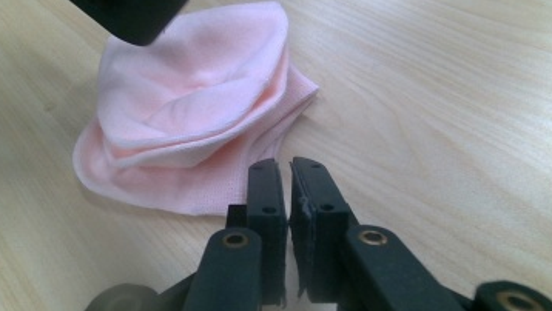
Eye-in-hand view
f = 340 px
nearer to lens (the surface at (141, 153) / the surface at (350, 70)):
the surface at (141, 153)
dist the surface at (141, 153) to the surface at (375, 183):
9 cm
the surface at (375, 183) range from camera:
13 cm
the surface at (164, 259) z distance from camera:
11 cm
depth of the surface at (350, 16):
20 cm
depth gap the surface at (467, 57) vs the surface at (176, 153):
7 cm
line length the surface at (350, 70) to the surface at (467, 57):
6 cm
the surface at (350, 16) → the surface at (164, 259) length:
17 cm
